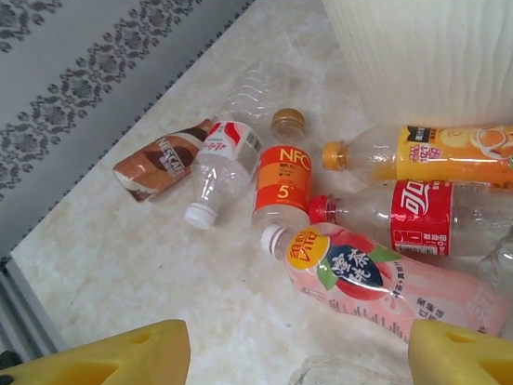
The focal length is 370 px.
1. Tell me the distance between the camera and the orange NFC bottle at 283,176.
around 36.0 centimetres
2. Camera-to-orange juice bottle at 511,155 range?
around 29.0 centimetres
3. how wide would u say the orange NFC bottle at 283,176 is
around 5.4 centimetres
